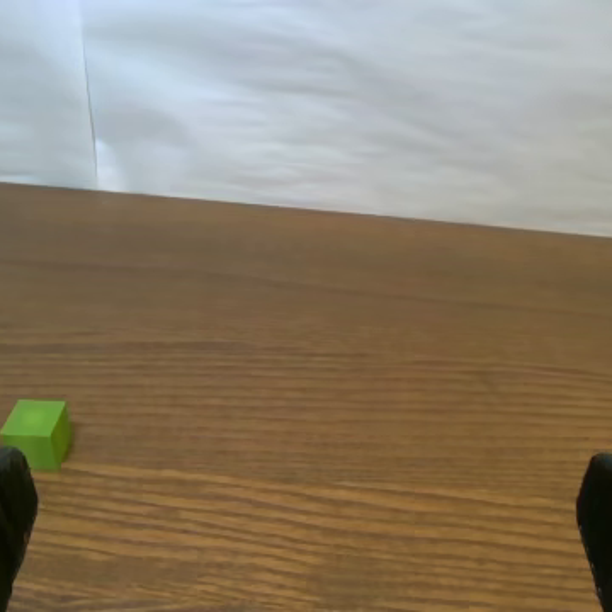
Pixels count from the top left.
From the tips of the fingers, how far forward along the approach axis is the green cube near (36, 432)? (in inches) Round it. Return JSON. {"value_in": 6}
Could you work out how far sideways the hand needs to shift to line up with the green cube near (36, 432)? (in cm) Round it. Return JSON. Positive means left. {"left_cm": 15}
